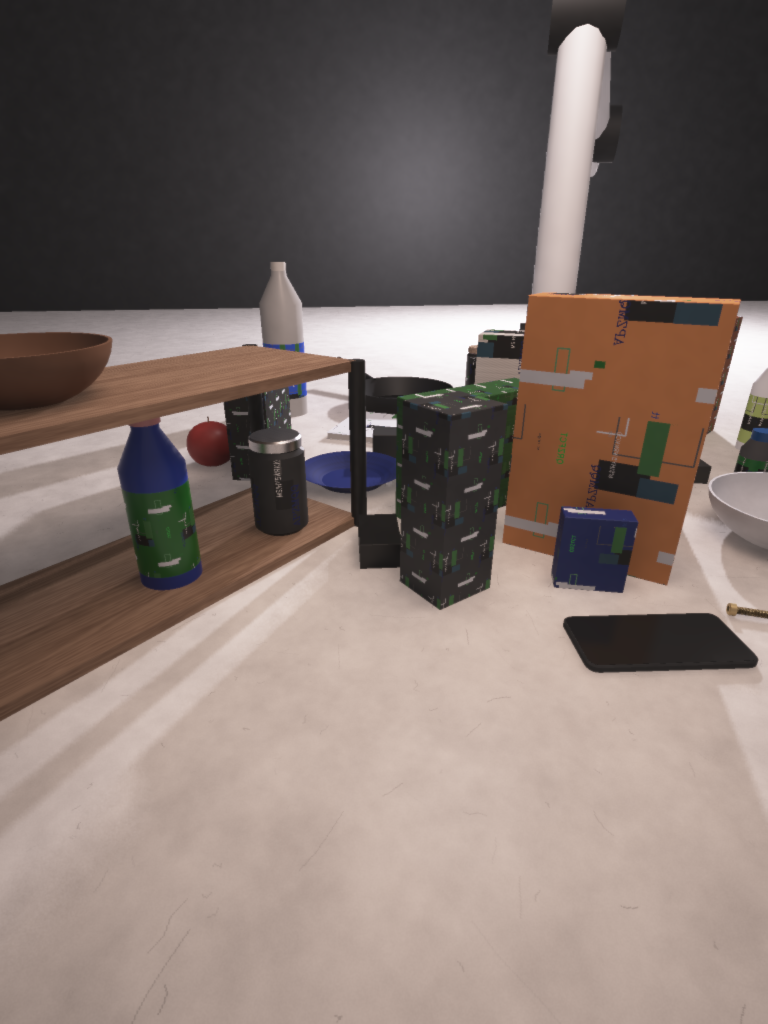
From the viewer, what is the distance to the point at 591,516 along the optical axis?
0.568 m

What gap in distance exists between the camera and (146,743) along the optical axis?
411mm

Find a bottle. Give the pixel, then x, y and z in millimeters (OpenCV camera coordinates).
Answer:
(159, 508), at (-217, -3, 538)

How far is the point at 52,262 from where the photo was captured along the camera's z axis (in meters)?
3.271

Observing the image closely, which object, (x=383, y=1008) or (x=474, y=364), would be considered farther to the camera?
(x=474, y=364)

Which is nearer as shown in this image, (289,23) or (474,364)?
(474,364)

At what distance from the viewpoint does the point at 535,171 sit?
11.760 ft

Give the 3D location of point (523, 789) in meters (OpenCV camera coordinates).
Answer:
(0.095, 0.188, 0.376)

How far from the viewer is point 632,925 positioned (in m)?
0.300

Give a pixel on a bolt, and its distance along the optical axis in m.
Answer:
(745, 611), 0.551 m

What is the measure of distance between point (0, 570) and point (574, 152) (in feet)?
3.555

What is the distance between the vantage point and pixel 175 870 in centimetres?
32.6

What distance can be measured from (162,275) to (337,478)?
3.164 metres

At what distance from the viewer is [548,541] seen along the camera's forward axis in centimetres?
66.2

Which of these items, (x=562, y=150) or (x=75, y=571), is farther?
(x=562, y=150)

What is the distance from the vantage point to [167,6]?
2904 mm

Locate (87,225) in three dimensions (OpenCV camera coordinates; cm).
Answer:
(-172.5, -166.6, 322.9)

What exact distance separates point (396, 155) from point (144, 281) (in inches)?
67.87

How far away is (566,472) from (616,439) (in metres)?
0.064
